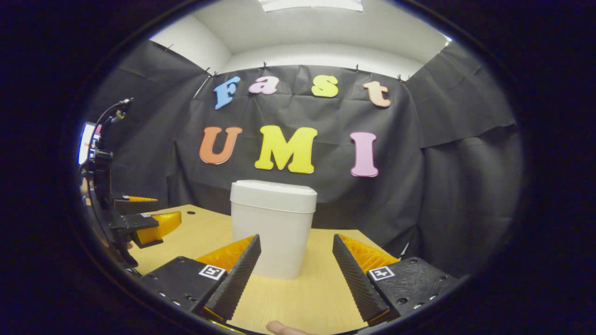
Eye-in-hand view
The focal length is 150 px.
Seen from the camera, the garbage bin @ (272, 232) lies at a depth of 30 centimeters.
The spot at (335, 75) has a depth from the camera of 88 centimeters.
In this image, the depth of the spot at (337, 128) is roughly 85 centimeters.
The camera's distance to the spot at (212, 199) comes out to 84 centimeters.
